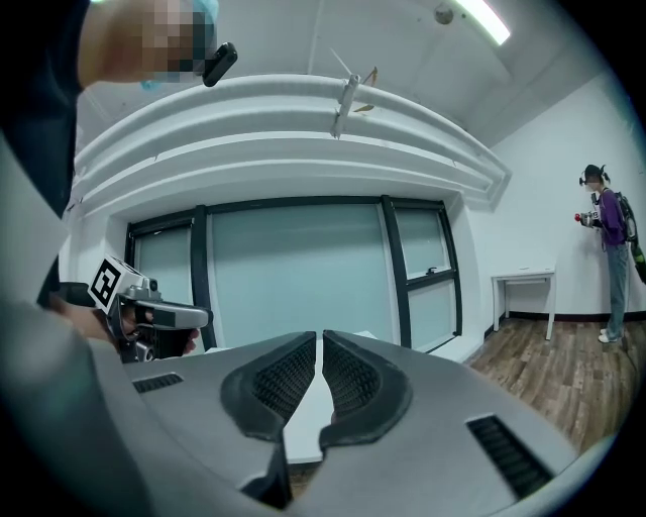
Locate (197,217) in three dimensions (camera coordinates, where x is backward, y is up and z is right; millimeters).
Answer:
(-1043, 322, -1050)

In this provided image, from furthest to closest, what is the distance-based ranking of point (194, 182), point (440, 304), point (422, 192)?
point (440, 304) > point (422, 192) > point (194, 182)

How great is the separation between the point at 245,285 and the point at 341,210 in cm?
108.5

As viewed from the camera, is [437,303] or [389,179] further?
[437,303]

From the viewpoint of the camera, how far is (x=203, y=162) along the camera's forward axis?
85.3cm

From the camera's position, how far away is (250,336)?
1.11 m

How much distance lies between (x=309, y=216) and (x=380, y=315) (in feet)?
3.74

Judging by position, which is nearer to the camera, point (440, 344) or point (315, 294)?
point (315, 294)

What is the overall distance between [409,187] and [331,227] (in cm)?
86.6

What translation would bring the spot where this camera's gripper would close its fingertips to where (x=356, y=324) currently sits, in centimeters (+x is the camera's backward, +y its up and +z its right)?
(-118.9, -56.9, 31.4)

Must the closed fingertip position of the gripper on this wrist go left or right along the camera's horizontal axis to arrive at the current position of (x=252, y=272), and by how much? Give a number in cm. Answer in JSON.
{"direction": "left", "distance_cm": 57.0}

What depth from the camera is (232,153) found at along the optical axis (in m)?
0.89

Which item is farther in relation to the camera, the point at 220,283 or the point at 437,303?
the point at 437,303

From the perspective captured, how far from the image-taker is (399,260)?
1.35 m

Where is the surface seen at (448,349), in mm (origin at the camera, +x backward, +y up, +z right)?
(-1256, -1051, 1406)

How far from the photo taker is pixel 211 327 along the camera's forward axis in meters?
1.00

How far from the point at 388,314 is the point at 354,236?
2.702 ft

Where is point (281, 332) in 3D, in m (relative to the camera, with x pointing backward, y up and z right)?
(-1.162, -0.635, -0.347)

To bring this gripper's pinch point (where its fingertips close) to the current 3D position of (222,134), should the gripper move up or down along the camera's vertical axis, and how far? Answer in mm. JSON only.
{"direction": "up", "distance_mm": 799}

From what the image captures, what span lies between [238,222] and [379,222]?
1.33 m

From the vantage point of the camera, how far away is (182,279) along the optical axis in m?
1.03

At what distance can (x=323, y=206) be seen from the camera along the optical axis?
1.38m

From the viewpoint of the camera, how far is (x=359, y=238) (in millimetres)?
1412

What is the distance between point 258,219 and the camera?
125.1 cm

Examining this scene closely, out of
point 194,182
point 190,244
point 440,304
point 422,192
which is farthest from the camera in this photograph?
point 440,304

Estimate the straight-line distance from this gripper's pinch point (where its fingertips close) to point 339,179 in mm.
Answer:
1191

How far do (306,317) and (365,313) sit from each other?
0.55m
